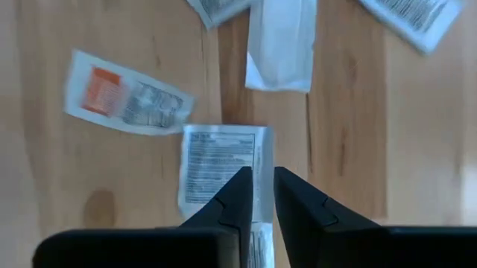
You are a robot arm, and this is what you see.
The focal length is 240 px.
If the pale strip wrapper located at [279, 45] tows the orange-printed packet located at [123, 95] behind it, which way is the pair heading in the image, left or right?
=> right
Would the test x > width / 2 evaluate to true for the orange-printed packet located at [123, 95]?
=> no
